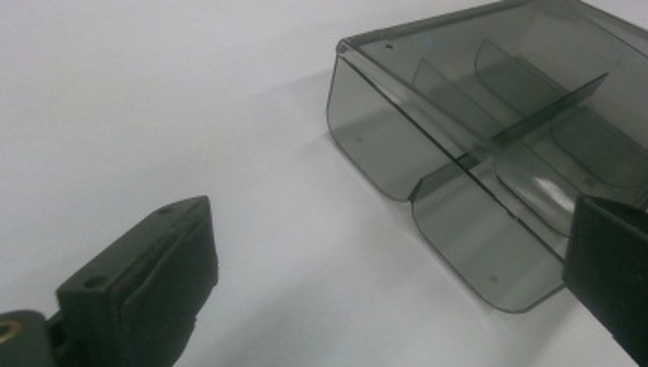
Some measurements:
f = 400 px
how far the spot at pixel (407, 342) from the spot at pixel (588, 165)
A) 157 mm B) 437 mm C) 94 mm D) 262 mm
A
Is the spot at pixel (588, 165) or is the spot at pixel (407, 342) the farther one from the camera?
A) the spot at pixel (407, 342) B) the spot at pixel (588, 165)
B
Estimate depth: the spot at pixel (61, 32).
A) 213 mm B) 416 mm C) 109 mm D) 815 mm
A
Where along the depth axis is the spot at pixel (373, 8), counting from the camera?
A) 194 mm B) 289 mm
B
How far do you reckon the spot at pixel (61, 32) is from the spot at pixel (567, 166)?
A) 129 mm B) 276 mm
B
